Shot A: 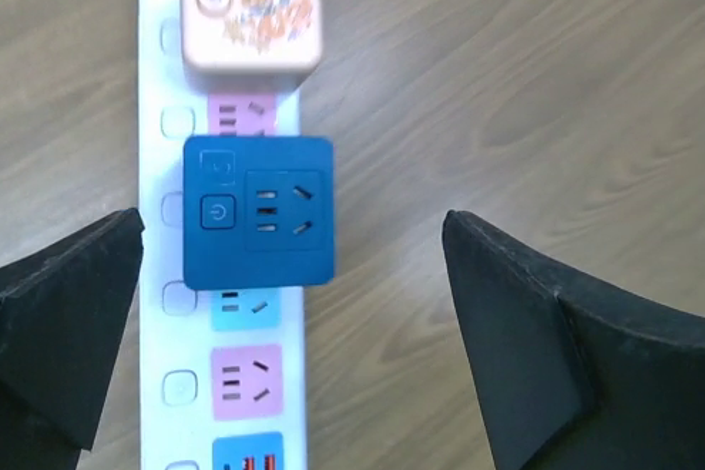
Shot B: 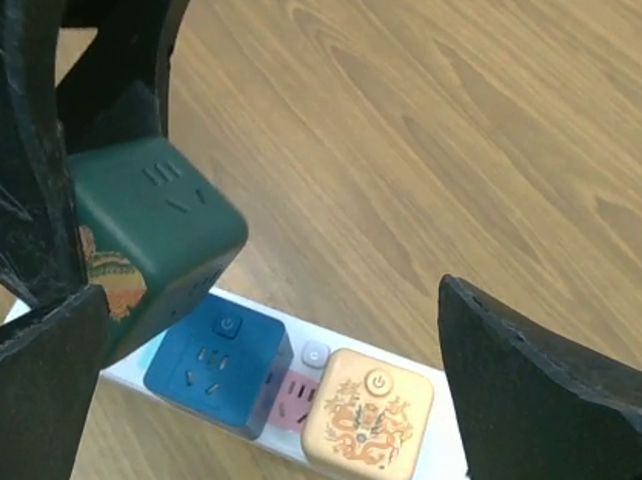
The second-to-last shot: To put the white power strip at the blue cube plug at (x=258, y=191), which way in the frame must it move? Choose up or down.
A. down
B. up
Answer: B.
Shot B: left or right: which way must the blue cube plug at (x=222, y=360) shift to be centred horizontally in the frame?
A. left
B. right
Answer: B.
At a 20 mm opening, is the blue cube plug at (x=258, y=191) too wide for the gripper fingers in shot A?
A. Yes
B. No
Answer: A.
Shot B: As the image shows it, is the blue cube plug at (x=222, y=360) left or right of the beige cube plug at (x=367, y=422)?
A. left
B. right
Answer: A.
